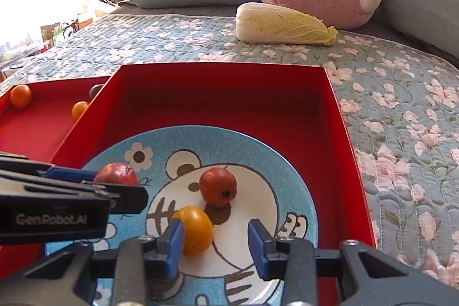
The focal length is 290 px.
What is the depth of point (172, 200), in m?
0.246
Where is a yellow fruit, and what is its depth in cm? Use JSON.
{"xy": [195, 230], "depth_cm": 19.5}
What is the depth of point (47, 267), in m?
0.070
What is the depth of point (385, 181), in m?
0.254
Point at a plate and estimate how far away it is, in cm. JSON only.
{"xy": [289, 180], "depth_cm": 22.3}
